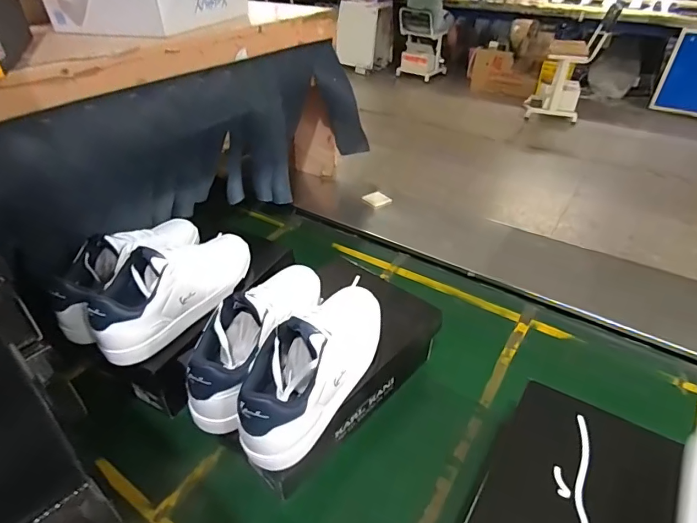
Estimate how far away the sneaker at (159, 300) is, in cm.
68.1
